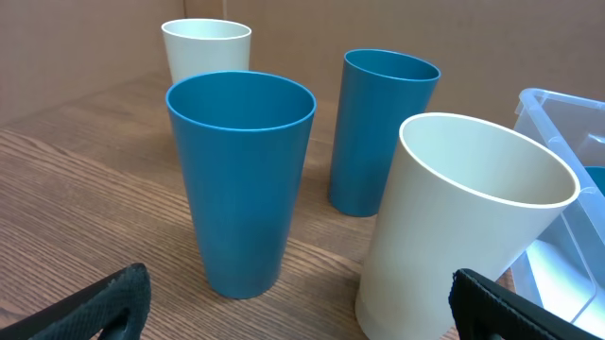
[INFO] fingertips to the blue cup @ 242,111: 7 inches
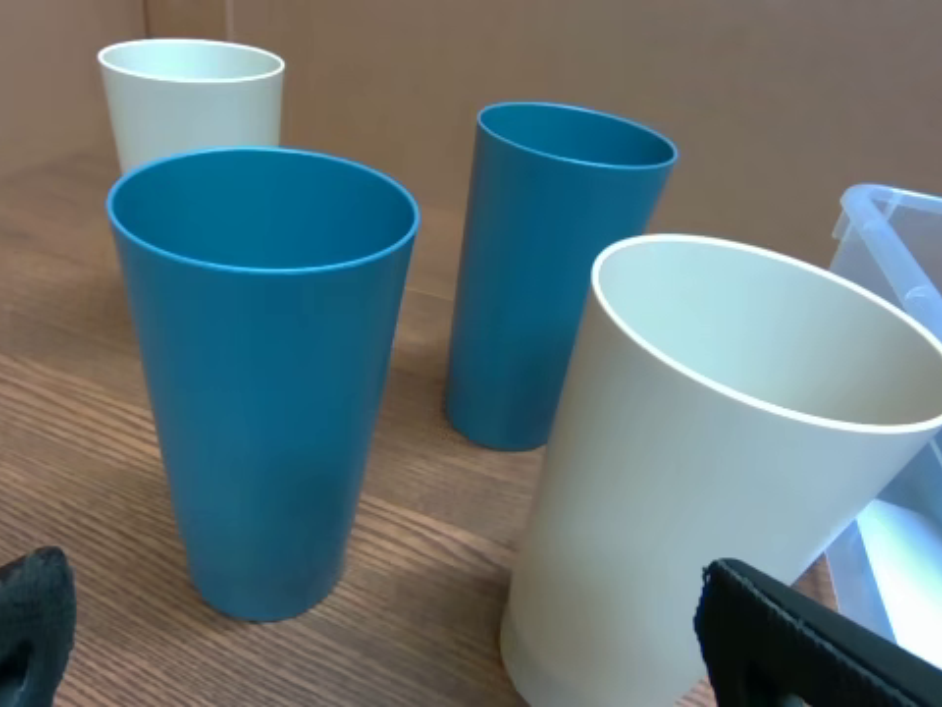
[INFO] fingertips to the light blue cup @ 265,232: 7 inches
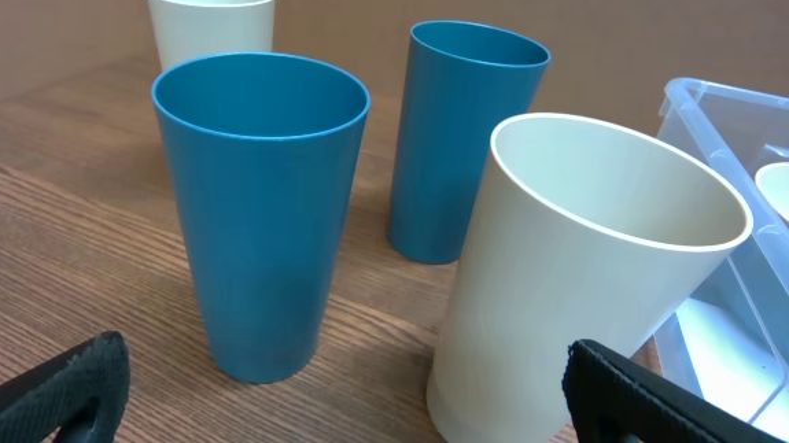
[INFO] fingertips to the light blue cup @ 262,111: 7 inches
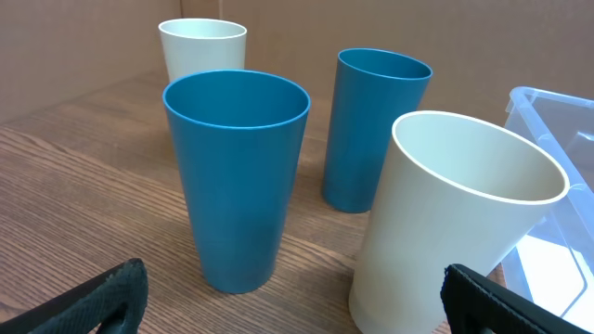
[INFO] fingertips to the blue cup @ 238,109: 7 inches
